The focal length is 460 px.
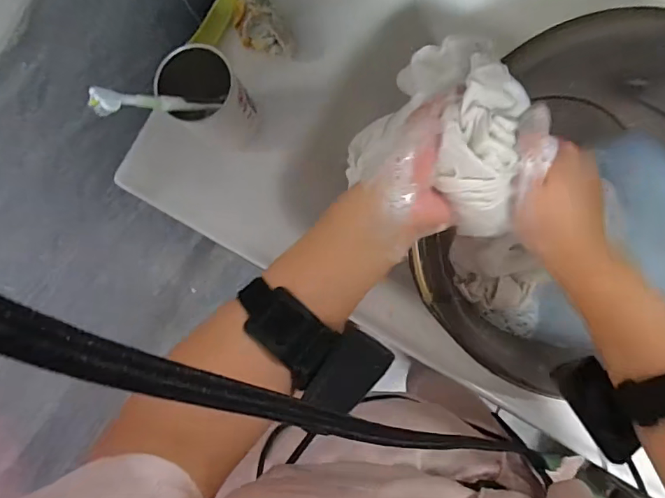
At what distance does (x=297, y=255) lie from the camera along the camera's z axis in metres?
0.310

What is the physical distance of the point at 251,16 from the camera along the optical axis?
51.6cm

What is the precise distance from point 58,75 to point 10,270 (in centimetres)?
32.0

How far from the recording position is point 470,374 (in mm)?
514

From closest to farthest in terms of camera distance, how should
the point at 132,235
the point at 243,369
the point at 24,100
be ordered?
the point at 243,369, the point at 24,100, the point at 132,235

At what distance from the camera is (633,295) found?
30.2cm

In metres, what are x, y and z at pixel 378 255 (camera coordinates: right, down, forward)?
(0.031, 0.005, 0.313)

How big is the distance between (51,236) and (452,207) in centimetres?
70.4

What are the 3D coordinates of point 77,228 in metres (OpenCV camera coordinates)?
(-0.445, -0.036, 0.807)

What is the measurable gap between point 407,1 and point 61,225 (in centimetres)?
64.4

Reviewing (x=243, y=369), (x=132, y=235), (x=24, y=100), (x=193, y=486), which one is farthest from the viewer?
(x=132, y=235)

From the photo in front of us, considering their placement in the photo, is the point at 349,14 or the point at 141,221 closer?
the point at 349,14

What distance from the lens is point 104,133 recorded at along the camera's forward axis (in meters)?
0.760

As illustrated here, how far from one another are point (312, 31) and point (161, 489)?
49.8 centimetres

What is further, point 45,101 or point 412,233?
point 45,101

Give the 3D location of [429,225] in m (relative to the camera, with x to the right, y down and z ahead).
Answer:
(0.071, -0.017, 0.338)

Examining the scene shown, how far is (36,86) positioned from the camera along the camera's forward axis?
60.0 cm

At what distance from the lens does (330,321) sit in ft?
0.967

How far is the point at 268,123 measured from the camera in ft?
1.787

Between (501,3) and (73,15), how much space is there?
53.7 centimetres

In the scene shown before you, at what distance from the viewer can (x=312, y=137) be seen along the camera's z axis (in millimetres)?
562

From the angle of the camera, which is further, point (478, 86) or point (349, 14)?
point (349, 14)

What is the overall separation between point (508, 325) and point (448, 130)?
1.040 feet
